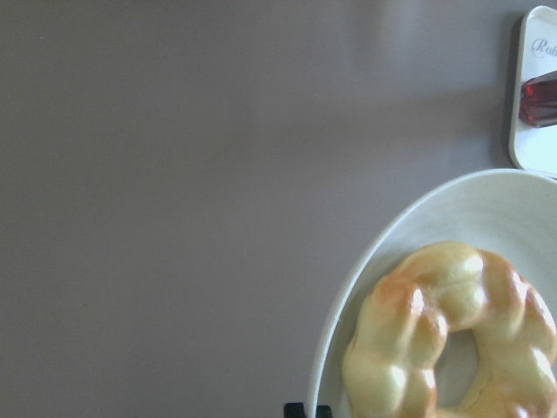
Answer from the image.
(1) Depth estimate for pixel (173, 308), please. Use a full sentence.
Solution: In camera coordinates, pixel (173, 308) has a depth of 36.9 centimetres.
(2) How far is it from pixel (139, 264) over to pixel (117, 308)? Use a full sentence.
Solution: Pixel (139, 264) and pixel (117, 308) are 4.2 centimetres apart.
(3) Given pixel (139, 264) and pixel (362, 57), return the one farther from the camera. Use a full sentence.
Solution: Between pixel (139, 264) and pixel (362, 57), the one lying at greater depth is pixel (362, 57).
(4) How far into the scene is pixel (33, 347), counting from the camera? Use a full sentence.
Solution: The picture puts pixel (33, 347) at a depth of 32.8 centimetres.
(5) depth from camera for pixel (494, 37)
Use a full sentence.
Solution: The camera depth at pixel (494, 37) is 50.3 centimetres.
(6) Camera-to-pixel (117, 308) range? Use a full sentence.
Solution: Pixel (117, 308) appears at a camera distance of 35.1 centimetres.
